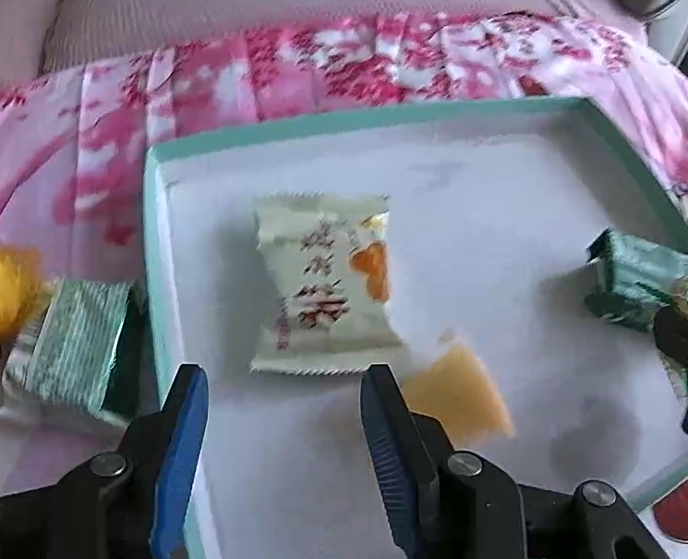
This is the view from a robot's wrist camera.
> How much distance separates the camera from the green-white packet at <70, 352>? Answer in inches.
About 6.4 inches.
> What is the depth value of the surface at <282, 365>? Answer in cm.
About 17.8 centimeters.
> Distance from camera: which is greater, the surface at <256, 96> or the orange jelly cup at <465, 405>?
The surface at <256, 96>.
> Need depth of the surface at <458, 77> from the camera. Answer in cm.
About 31.5 centimeters.
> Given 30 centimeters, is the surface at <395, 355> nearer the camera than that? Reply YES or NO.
YES.
